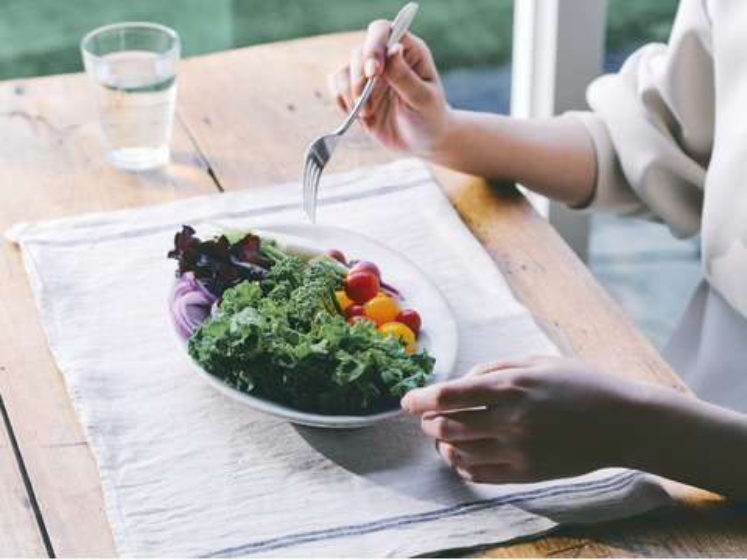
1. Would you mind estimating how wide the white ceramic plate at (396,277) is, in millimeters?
Roughly 214 millimeters.
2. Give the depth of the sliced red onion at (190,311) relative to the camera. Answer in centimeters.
The depth is 122.3 centimeters.
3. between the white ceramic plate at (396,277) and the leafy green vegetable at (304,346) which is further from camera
The white ceramic plate, I'd say.
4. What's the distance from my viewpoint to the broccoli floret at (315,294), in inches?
About 47.0 inches.
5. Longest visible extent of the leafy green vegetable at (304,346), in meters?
Somewhere around 0.175 meters.
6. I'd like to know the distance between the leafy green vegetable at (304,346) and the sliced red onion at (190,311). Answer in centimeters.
Straight line: 15.7 centimeters.
